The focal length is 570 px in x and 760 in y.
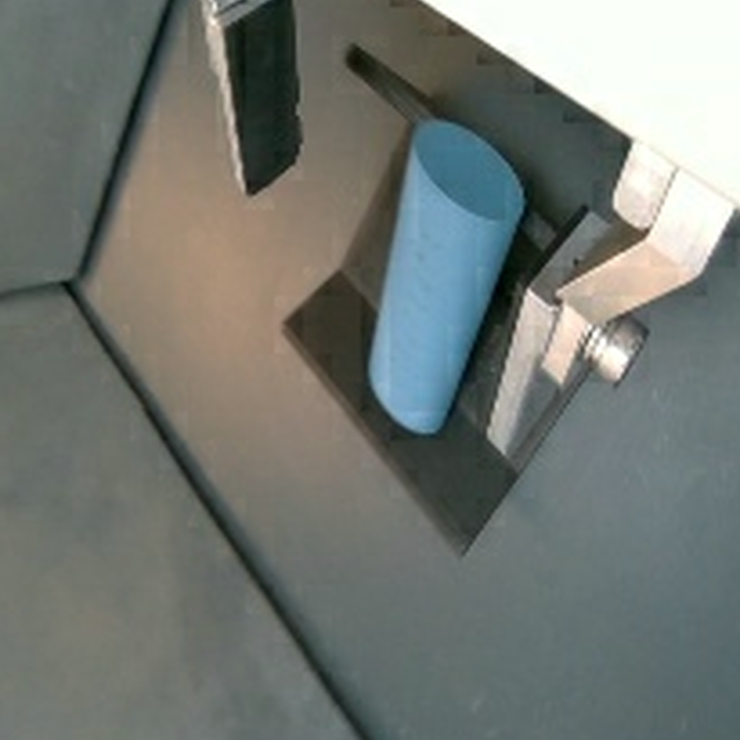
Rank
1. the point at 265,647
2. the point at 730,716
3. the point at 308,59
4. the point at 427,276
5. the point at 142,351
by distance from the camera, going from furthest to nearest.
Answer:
the point at 142,351 > the point at 265,647 > the point at 308,59 > the point at 730,716 > the point at 427,276

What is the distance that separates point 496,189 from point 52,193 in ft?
1.042

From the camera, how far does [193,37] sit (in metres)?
0.336

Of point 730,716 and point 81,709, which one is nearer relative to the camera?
point 730,716

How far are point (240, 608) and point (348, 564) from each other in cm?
7.1

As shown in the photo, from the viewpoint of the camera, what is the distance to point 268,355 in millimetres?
331

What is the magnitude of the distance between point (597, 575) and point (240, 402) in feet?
0.689

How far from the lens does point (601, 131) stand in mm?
240

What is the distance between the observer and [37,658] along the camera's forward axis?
1.035 feet

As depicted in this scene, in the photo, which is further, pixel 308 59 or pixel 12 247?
pixel 12 247

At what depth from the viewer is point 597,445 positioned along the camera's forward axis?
25.1cm

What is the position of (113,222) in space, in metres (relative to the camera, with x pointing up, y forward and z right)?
(0.077, 0.382, -0.177)

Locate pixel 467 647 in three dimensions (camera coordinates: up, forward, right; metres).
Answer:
(-0.107, 0.287, 0.050)

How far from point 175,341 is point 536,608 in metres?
0.248

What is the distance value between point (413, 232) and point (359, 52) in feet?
0.183

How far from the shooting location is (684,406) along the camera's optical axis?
23.5cm

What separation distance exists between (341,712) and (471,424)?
150 millimetres

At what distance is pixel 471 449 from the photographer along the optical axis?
0.264 meters

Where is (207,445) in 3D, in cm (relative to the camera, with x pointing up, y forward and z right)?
(-3.7, 35.9, -10.5)

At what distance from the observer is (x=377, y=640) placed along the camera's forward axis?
31.3cm

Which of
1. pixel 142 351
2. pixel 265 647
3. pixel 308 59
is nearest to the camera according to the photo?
pixel 308 59

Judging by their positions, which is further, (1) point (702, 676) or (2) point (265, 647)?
(2) point (265, 647)

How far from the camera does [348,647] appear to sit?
0.322 m
